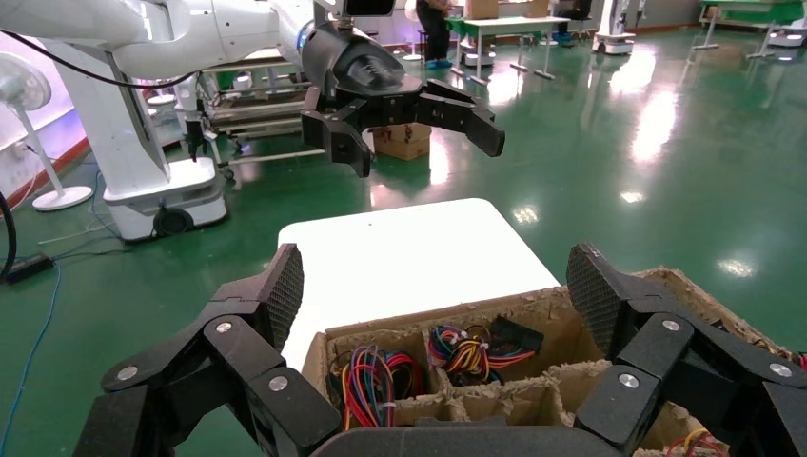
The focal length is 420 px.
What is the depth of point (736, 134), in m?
3.33
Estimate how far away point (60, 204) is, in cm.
264.1
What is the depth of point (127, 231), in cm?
216.3
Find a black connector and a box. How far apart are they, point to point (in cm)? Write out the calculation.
Black connector: pixel (508, 332), depth ≈ 41.6 cm
Box: pixel (402, 142), depth ≈ 301.4 cm
Difference in the image plane ≈ 76.8 cm
Depth difference = 301.4 - 41.6 = 259.8 cm
Total distance = √(difference in the image plane² + depth difference²) = √(76.8² + 259.8²) = 270.9 cm
